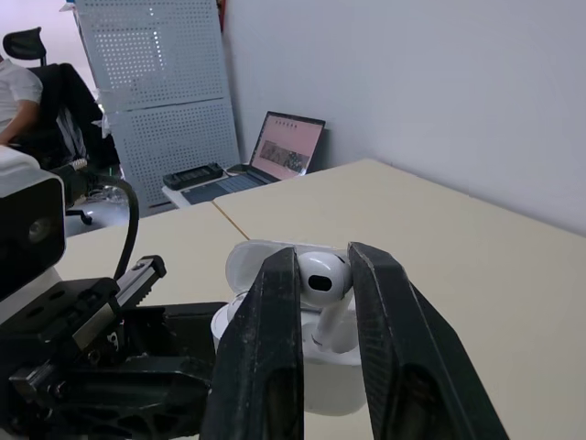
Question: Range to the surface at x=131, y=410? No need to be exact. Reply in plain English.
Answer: 10 cm, roughly.

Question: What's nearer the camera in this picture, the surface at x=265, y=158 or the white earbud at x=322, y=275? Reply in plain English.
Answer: The nearer one is the white earbud at x=322, y=275.

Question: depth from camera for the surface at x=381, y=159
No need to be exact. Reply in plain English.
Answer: Approximately 85 cm.

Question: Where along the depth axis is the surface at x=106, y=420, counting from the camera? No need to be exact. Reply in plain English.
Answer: It's about 11 cm away.

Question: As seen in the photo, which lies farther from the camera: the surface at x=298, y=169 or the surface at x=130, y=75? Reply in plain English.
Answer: It's the surface at x=130, y=75.

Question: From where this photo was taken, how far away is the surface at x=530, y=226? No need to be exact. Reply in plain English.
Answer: Roughly 52 cm.

